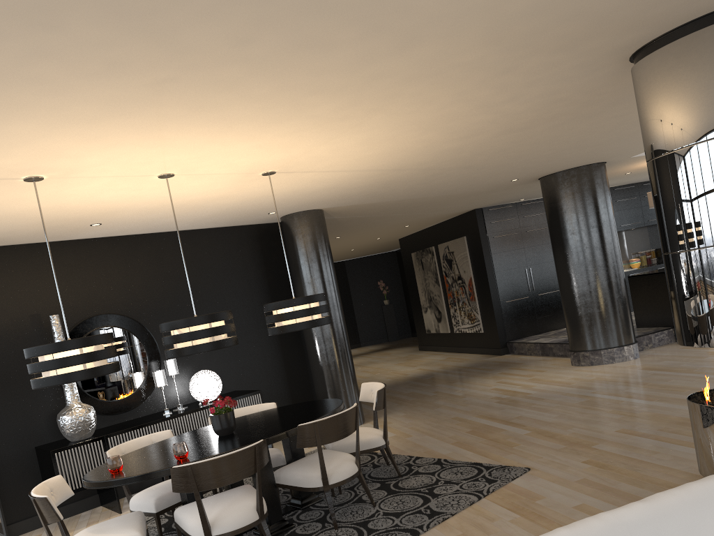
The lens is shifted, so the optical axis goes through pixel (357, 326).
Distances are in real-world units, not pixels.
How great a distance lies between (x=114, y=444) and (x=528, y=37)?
493cm

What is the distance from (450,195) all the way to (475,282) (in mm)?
3345

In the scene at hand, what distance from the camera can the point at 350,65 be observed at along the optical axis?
3076mm

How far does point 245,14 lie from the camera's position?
235cm

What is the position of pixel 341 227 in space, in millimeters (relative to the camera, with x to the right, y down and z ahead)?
(-257, -1623, 10086)

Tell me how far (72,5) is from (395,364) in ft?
37.2

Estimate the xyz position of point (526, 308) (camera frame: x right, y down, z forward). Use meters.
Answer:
(3.17, -0.35, 11.51)

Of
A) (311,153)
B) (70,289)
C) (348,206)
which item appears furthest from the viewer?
(348,206)

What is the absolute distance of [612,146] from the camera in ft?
23.8

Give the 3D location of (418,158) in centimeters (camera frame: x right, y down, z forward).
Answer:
(57, -156, 572)

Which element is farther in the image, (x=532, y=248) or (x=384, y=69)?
(x=532, y=248)

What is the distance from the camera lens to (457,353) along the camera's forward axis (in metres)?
12.9

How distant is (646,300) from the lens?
9603mm

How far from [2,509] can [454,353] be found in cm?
915

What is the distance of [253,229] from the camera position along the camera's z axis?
25.5 ft

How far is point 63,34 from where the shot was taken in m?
2.23

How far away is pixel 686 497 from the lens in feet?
6.27

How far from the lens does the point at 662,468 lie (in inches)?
170

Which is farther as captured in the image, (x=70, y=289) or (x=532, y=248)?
(x=532, y=248)

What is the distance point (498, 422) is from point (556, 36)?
4153 mm

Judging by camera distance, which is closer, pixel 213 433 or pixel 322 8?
pixel 322 8

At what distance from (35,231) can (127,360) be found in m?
1.65

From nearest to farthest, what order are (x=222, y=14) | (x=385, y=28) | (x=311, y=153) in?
(x=222, y=14) → (x=385, y=28) → (x=311, y=153)
